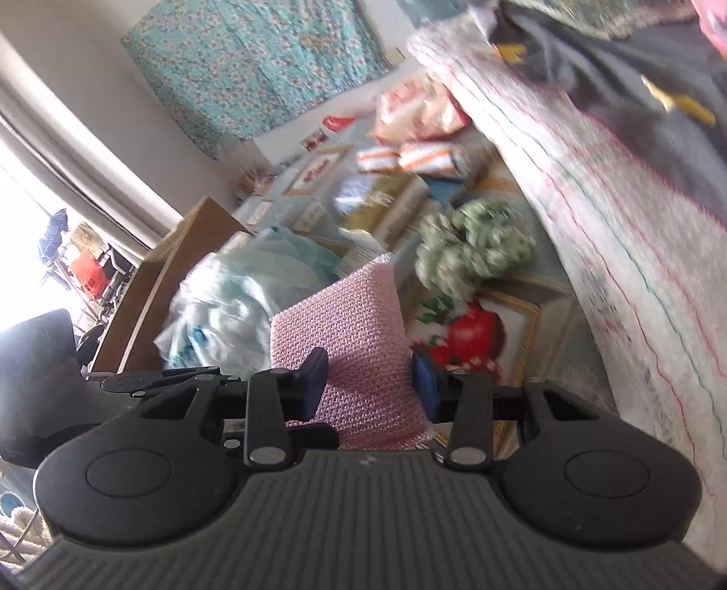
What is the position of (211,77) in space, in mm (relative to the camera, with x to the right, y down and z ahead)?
(-906, -1271, 1559)

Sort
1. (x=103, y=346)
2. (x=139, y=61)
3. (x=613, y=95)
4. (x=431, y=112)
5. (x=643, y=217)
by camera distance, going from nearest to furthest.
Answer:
(x=643, y=217) < (x=613, y=95) < (x=431, y=112) < (x=103, y=346) < (x=139, y=61)

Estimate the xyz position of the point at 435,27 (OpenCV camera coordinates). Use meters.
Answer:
(0.132, -0.496, 0.477)

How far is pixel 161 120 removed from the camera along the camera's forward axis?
1661 millimetres

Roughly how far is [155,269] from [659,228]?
80.4 cm

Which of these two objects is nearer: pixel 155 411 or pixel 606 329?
pixel 155 411

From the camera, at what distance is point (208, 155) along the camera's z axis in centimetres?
195.2

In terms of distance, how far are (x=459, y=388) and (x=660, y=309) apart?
108mm

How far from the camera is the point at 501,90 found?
0.867 feet

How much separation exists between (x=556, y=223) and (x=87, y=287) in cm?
261.4

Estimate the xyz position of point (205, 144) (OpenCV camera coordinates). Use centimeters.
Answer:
(-104.0, -97.6, 190.1)

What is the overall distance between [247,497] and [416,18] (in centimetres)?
184.0

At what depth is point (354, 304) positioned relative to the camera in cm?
15.7

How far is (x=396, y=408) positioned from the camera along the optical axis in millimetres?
128

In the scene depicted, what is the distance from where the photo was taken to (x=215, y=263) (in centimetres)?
29.8

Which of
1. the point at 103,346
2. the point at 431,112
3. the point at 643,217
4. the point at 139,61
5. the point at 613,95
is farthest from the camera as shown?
the point at 139,61

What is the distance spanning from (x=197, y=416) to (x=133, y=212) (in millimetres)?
1980

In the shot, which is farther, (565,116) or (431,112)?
(431,112)

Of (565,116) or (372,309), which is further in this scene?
(565,116)

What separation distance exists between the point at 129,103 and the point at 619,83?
226.4 centimetres

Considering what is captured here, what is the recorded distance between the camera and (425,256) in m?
0.244

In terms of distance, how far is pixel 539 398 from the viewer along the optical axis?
7.8cm

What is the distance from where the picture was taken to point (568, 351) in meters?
0.174
